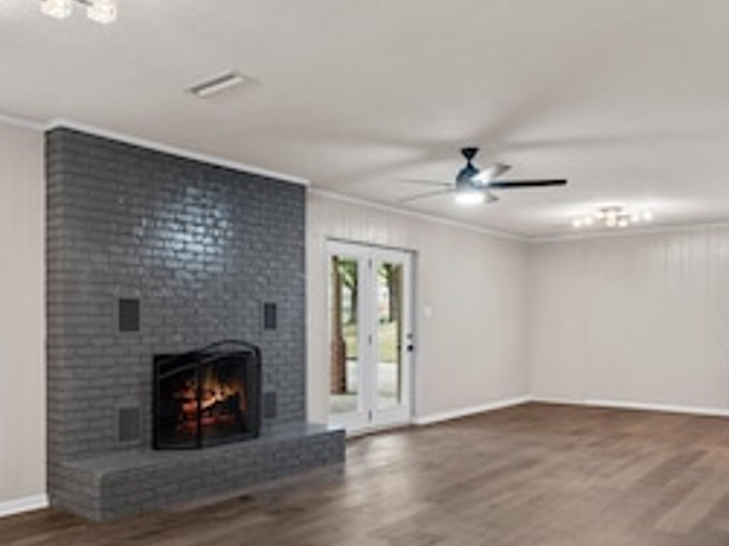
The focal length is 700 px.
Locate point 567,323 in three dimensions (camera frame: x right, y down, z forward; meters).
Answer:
(2.87, 0.80, 10.68)

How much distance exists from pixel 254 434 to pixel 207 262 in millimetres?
1483

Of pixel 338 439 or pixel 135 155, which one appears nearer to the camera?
pixel 135 155

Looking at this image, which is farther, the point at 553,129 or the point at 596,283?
the point at 596,283

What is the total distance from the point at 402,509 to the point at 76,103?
3356 millimetres

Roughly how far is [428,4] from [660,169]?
411 cm

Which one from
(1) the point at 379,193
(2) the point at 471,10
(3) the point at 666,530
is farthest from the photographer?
(1) the point at 379,193

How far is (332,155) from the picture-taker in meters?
5.70

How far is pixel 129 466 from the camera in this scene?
4.38 meters

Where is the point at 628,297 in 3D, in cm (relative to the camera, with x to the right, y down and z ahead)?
(355, 39, 1023)

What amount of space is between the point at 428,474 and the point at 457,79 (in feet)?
10.5

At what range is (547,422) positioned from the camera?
8.71 metres

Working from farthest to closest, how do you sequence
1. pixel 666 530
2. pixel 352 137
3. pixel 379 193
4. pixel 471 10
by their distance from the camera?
pixel 379 193, pixel 352 137, pixel 666 530, pixel 471 10

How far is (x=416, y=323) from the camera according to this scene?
27.7 feet

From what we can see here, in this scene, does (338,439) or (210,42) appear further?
(338,439)

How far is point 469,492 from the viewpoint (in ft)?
16.9

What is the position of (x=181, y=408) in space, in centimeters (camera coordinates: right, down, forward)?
(-146, 107, 524)

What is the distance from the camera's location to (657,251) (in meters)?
10.1

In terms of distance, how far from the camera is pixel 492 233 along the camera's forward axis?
32.9ft

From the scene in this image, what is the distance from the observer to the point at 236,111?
14.7ft

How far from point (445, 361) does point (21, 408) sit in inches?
220

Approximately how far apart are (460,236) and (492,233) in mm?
843

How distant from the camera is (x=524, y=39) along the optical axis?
3.49 metres
